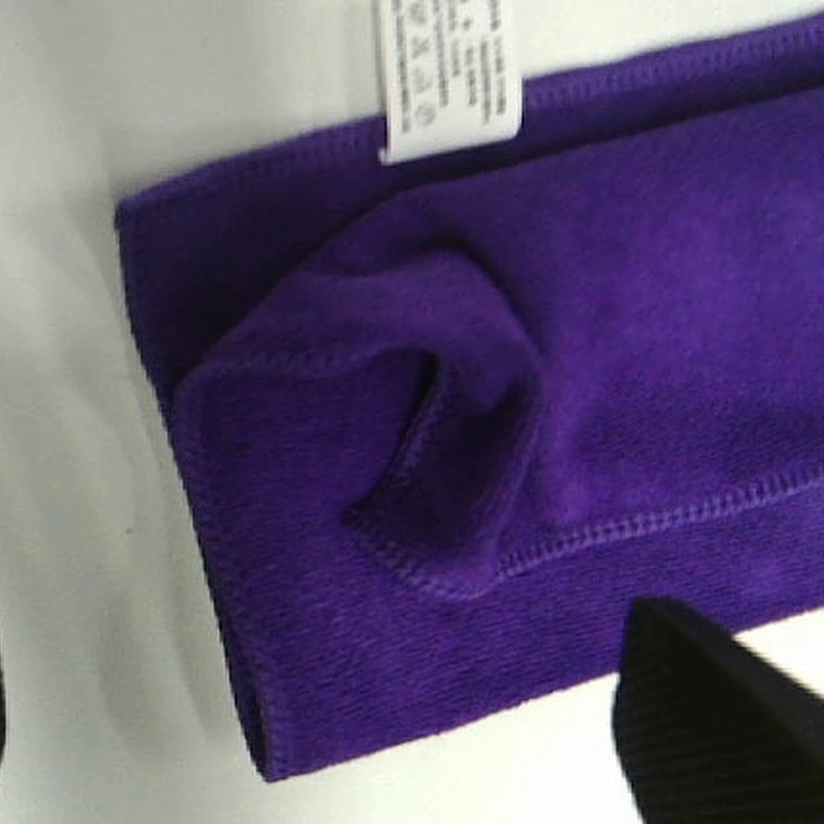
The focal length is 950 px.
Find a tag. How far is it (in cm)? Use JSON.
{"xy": [447, 77], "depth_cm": 18.6}
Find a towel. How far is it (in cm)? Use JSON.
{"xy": [624, 328], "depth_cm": 19.2}
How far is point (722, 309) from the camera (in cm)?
19.5
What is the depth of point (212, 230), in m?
0.18
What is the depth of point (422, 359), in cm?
19.3
